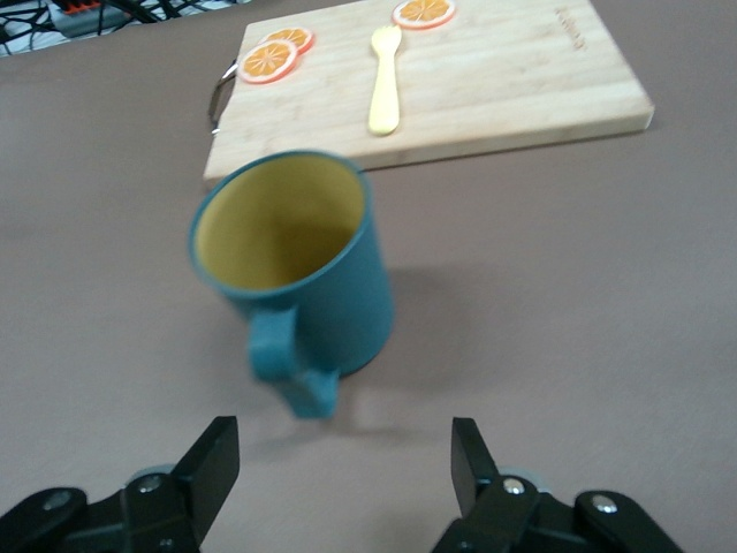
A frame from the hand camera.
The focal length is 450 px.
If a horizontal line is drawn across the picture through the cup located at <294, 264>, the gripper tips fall below it.
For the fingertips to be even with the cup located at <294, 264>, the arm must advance 11.5 cm.
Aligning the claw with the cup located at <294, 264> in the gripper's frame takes 3.8 cm left and 6.3 cm up.
